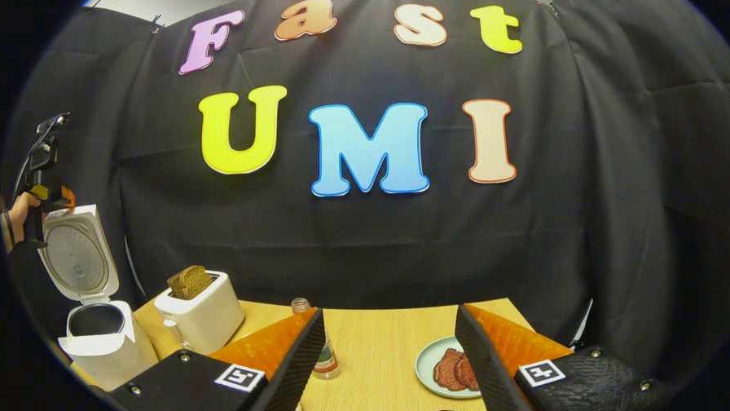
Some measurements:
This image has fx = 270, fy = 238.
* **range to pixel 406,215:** 724 mm.
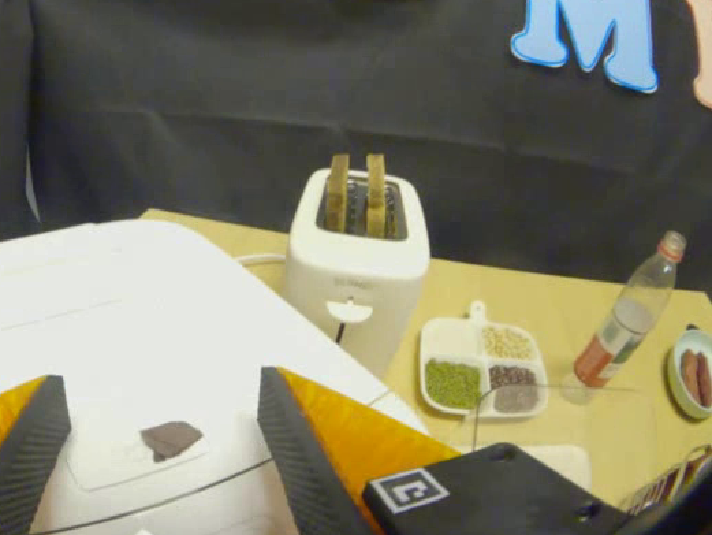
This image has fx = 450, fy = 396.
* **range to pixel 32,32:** 579 mm.
